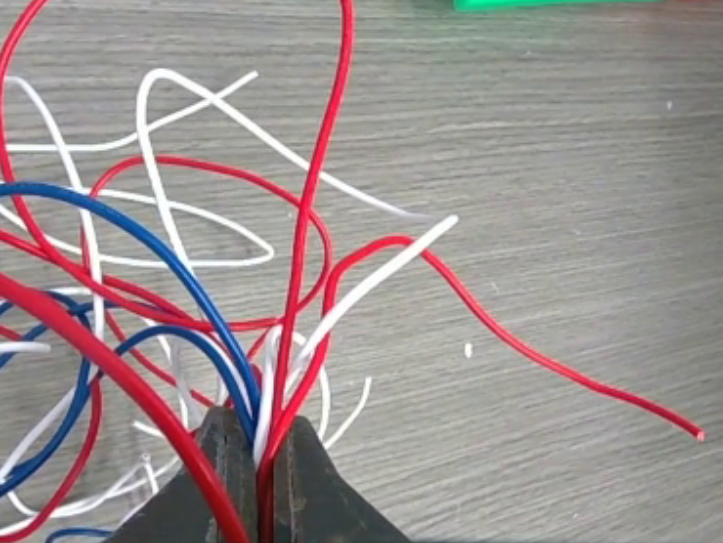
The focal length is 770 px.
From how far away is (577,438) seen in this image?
0.350 metres

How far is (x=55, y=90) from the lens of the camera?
238 mm

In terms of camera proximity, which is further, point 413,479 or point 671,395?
point 671,395

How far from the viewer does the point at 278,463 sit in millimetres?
110

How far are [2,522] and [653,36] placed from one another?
0.358 meters

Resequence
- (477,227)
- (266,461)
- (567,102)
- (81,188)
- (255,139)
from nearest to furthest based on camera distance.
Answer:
(266,461) < (81,188) < (255,139) < (477,227) < (567,102)

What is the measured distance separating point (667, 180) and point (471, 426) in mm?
166

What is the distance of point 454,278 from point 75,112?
0.157 meters

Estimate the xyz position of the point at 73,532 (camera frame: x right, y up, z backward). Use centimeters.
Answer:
(-9.1, -8.2, -22.7)

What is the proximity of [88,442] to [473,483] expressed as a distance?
0.530 feet

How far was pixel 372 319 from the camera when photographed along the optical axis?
11.62 inches

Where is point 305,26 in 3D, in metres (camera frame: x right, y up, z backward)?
(-0.021, 0.090, -0.289)

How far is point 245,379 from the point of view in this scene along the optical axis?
13.2 cm

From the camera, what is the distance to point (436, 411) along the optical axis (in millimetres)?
309

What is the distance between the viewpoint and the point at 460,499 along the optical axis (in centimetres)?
31.2

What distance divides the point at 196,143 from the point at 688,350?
0.879ft

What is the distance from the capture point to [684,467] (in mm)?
388

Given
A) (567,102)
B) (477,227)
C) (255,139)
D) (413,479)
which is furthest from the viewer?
(567,102)

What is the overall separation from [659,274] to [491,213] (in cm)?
10.7

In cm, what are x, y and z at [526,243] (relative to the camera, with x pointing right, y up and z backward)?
(7.0, 1.1, -34.1)

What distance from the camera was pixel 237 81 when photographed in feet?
0.893

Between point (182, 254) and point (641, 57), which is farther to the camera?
point (641, 57)

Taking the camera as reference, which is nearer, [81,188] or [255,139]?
[81,188]
